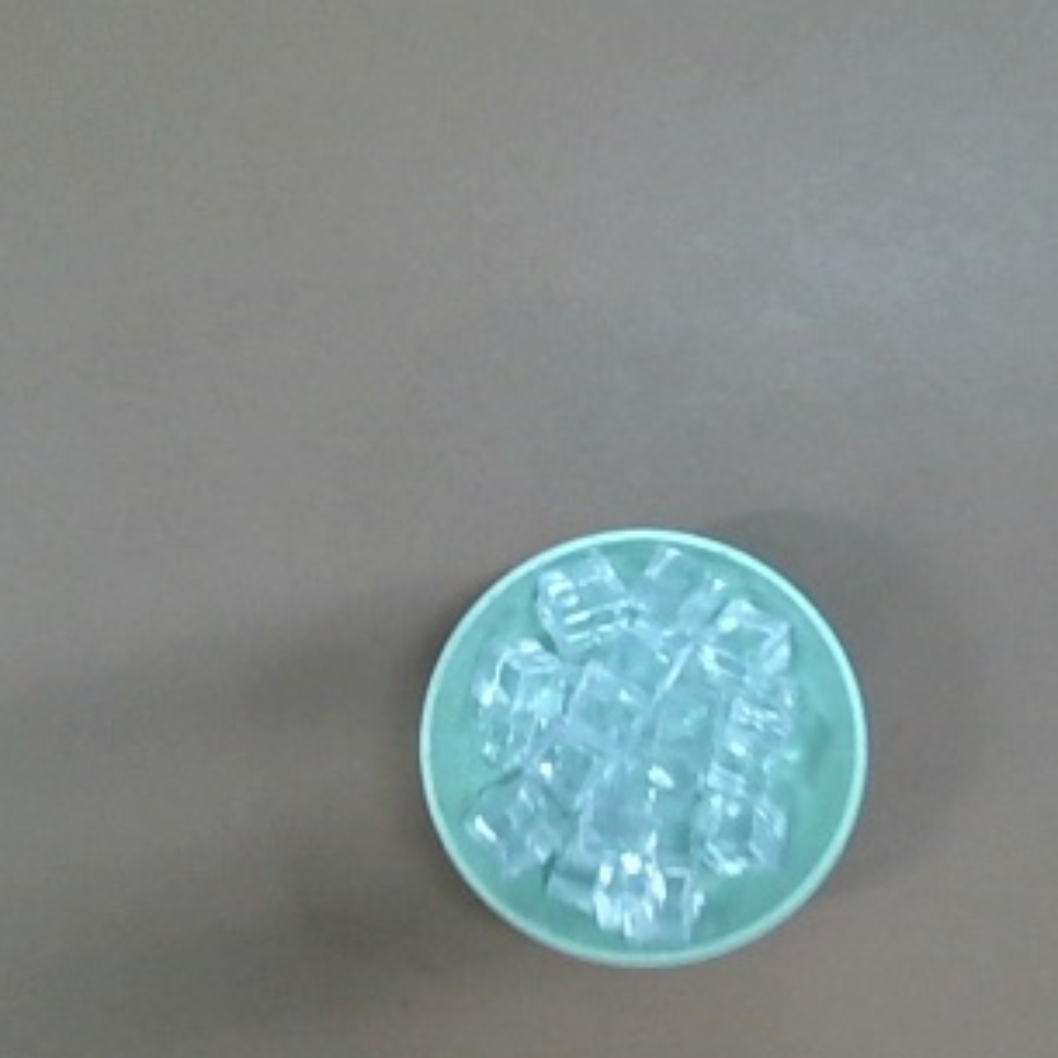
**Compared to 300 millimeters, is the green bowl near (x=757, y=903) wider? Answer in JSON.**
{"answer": false}

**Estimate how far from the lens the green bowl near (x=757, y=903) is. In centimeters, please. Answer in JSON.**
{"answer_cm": 41.1}

